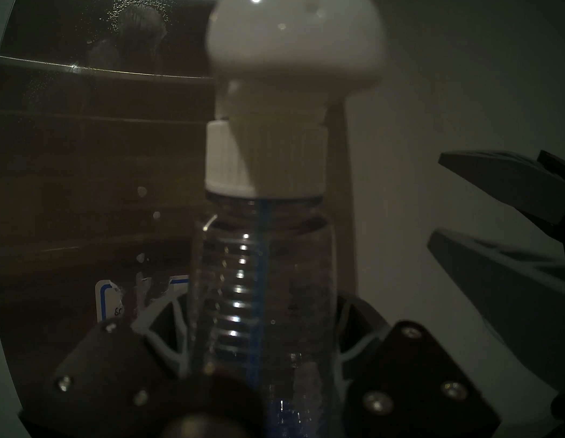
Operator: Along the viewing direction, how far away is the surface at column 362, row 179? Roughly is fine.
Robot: around 34 cm
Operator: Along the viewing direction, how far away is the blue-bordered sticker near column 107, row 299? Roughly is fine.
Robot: around 17 cm
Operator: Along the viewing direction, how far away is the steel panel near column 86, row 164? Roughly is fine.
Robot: around 16 cm
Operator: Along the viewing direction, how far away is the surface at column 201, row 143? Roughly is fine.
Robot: around 20 cm
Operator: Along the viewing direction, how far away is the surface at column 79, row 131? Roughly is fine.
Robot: around 16 cm
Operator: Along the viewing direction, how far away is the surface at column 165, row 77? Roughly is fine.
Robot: around 18 cm
